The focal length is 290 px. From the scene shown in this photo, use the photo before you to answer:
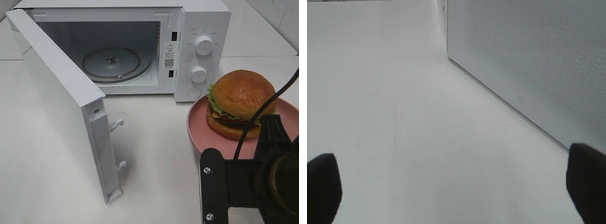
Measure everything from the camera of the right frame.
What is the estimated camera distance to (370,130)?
17.11 inches

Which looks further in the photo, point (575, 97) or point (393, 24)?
point (393, 24)

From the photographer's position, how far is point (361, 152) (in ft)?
1.346

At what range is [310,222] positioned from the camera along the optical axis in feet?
0.327

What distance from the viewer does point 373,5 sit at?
661 millimetres

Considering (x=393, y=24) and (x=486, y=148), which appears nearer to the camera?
(x=486, y=148)

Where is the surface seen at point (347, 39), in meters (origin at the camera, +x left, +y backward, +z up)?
(0.220, -0.578, 0.148)

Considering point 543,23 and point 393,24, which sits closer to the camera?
point 543,23

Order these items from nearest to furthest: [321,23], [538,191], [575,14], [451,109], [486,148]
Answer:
1. [575,14]
2. [538,191]
3. [486,148]
4. [451,109]
5. [321,23]

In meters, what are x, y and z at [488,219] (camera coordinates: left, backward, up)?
(-0.038, -0.353, -0.129)

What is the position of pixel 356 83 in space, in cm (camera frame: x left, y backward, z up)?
(17.3, -49.7, 4.9)

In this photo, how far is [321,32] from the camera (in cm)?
59.1

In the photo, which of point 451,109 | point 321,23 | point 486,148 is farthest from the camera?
point 321,23

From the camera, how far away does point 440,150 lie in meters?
0.413

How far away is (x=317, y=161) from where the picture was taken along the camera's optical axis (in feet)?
0.355

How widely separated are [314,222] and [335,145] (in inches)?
13.32

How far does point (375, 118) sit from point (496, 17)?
0.237 m

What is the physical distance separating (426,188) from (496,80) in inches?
7.97

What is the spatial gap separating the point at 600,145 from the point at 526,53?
0.485 ft

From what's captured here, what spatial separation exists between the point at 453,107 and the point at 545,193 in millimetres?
185

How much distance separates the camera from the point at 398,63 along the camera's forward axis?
532mm

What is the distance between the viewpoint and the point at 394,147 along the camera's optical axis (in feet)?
1.365

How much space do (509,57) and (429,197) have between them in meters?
0.221
